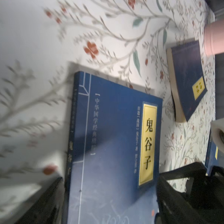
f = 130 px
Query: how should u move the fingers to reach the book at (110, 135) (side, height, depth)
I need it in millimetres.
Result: right by 1 millimetre, up by 19 millimetres and forward by 29 millimetres
